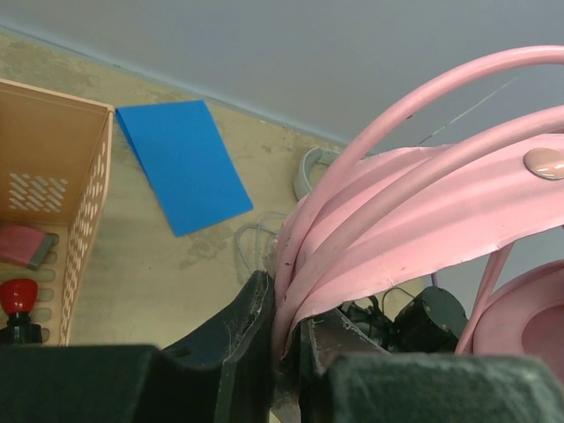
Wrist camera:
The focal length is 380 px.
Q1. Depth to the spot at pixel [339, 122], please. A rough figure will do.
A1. 88 cm

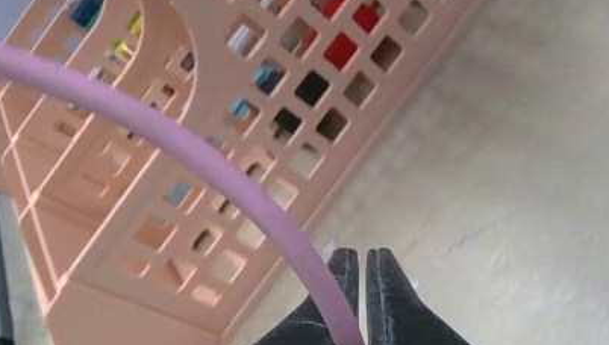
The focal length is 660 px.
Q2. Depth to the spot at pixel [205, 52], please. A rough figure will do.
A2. 26 cm

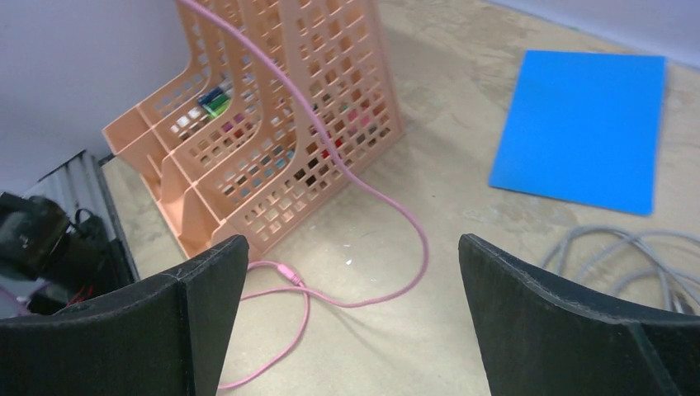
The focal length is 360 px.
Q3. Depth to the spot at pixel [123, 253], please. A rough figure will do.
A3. 52 cm

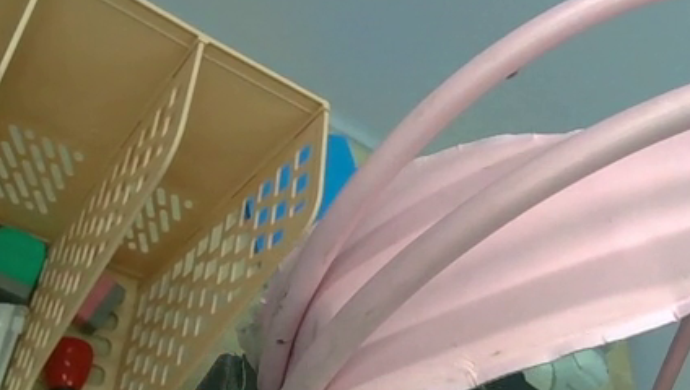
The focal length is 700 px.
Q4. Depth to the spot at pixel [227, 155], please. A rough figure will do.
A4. 44 cm

